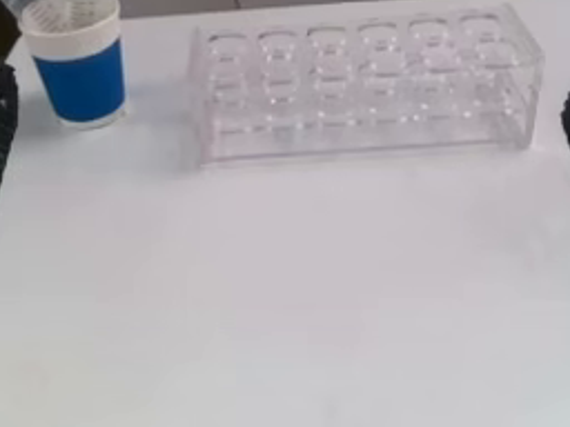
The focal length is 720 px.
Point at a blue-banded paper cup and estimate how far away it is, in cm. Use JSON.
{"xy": [74, 41], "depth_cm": 52.4}
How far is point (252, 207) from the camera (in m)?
0.48
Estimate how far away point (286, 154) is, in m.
0.52
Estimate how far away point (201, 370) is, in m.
0.38
